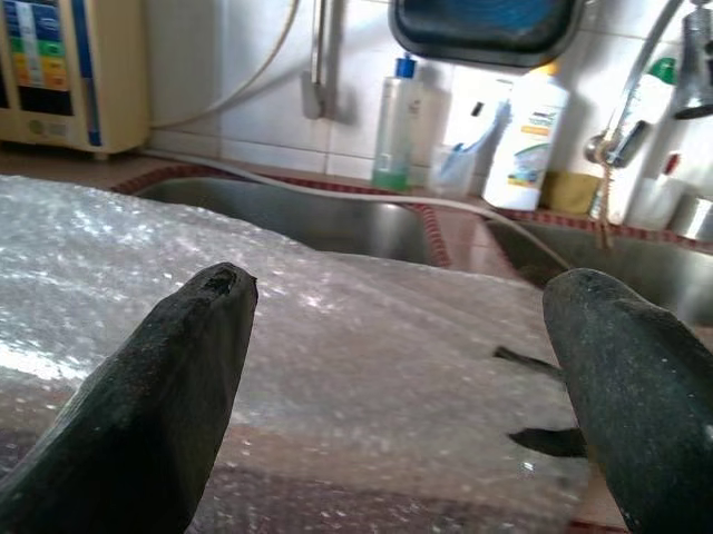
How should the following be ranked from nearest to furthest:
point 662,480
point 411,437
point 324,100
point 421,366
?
point 662,480
point 411,437
point 421,366
point 324,100

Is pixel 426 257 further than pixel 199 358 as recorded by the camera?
Yes

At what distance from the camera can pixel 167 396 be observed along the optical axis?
0.061 meters

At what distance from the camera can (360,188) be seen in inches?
29.04

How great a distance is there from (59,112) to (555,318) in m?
0.717

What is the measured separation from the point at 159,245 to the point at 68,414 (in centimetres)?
31.2

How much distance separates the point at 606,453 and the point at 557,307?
3.1 centimetres

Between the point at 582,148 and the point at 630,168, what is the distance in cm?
8.6

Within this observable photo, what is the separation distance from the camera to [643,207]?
28.11 inches

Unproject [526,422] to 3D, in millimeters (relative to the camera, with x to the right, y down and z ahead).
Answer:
(98, 91, 250)

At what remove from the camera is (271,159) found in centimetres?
79.4

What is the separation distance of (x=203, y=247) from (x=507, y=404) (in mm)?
244

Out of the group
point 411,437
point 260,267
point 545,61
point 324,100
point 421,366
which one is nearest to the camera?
point 411,437

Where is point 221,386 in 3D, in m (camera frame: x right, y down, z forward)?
(-0.024, 0.022, 0.079)

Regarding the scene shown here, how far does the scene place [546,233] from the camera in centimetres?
71.7

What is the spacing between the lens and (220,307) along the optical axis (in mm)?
80

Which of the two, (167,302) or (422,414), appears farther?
(422,414)

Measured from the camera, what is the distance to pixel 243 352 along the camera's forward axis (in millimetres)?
94

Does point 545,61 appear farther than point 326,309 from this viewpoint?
Yes

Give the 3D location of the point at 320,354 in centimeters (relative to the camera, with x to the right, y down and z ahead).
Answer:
(-2.0, 5.8, 27.6)

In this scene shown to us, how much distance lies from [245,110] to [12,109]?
0.327 meters

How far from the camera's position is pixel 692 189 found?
704mm

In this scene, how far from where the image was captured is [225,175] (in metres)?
0.725
